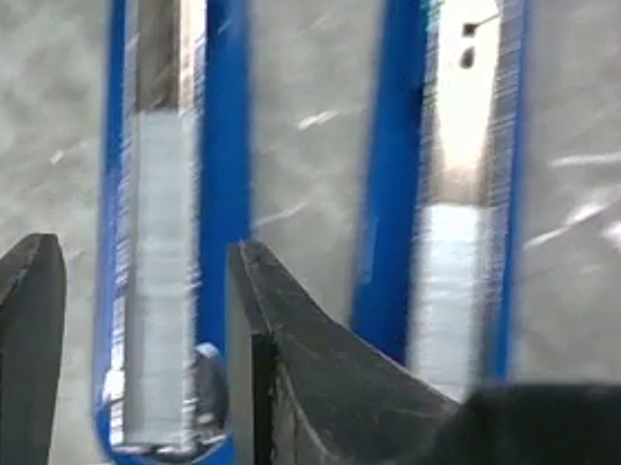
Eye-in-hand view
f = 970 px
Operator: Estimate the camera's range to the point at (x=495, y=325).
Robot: The depth is 8.8 inches.
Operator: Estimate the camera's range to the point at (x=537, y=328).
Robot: The depth is 8.9 inches.
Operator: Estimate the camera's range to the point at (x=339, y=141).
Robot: The depth is 9.0 inches.
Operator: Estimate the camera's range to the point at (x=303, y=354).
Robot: The depth is 3.8 inches.
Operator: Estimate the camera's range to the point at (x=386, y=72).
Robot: The depth is 8.8 inches.
